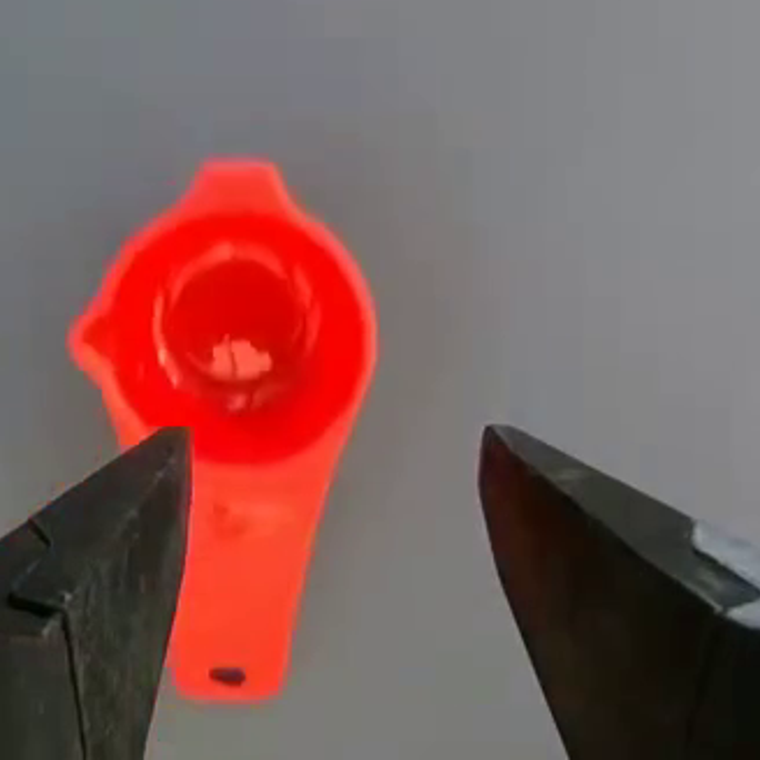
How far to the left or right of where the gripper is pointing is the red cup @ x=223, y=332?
2.6 centimeters to the left.
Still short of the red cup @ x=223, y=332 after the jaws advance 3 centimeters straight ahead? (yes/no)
Yes.
